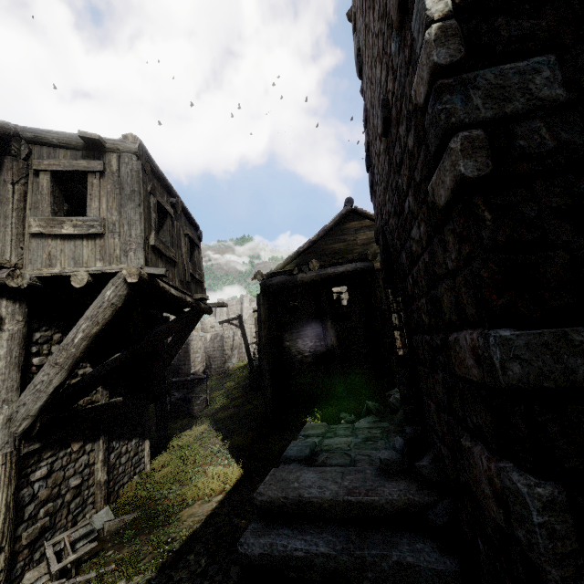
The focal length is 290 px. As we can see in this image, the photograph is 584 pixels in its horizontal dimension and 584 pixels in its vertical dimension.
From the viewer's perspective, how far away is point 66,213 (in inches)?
315

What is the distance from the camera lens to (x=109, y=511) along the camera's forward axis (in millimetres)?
6453

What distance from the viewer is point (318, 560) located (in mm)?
3061

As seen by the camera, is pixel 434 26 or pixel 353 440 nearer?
pixel 434 26

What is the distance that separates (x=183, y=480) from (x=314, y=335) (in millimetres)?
7208

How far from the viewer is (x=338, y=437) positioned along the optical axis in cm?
593

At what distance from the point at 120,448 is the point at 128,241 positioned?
591cm

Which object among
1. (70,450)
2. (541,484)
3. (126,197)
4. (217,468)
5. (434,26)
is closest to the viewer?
(541,484)

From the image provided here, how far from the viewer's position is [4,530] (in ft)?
14.8

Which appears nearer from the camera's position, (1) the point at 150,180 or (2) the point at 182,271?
(1) the point at 150,180

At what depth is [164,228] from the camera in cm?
729

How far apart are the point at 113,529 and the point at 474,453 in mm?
7462

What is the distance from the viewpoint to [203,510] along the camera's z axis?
610 cm

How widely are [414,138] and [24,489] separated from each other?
25.8 ft

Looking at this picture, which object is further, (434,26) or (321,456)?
(321,456)

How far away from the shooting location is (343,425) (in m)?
6.78

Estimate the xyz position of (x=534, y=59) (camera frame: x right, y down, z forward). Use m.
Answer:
(1.52, -1.45, 1.83)

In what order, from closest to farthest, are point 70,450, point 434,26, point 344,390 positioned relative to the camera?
point 434,26 → point 70,450 → point 344,390

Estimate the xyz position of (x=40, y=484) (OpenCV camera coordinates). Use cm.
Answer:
(-458, 352, 532)

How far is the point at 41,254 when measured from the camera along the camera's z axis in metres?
5.46

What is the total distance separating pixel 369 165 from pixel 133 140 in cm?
535

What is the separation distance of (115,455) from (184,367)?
17.3 meters

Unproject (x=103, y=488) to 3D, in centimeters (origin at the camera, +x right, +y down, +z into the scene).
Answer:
(-443, 462, 687)
